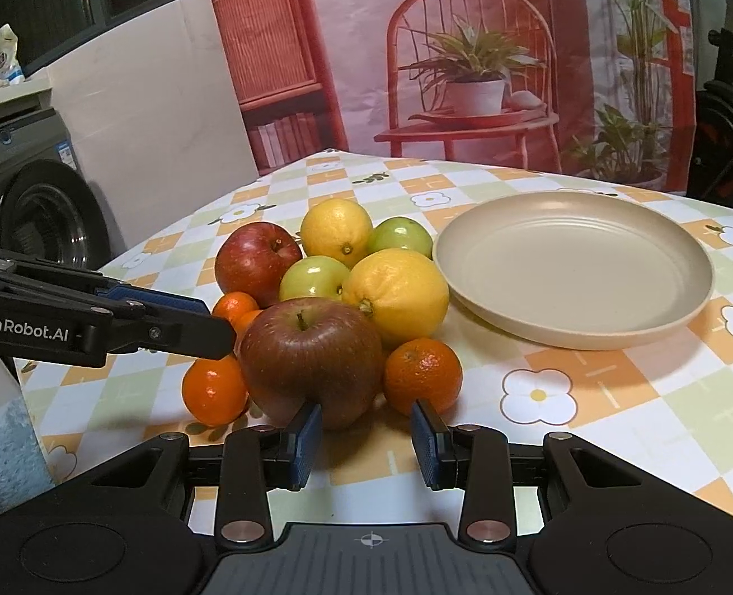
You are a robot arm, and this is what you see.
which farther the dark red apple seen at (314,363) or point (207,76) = point (207,76)
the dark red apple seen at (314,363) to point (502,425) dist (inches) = 3.7
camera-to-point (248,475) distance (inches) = 3.0
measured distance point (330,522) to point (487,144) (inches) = 37.2
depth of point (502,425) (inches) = 7.1
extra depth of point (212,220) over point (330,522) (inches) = 13.8
